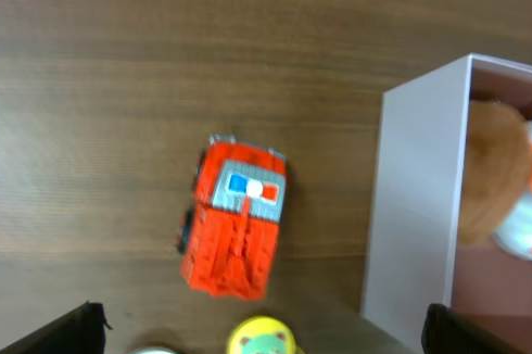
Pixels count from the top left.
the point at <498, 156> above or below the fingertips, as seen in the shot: above
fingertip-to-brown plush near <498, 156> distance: 20.4 cm
